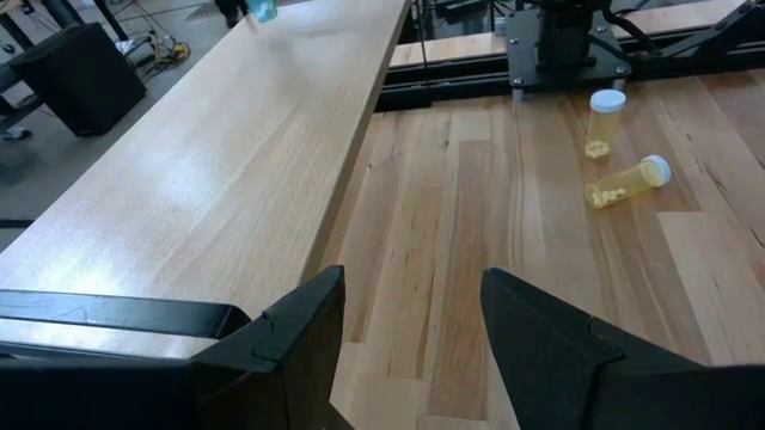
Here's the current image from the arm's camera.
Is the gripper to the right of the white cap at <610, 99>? no
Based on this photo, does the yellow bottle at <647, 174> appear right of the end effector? yes
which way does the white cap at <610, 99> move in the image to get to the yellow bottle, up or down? down
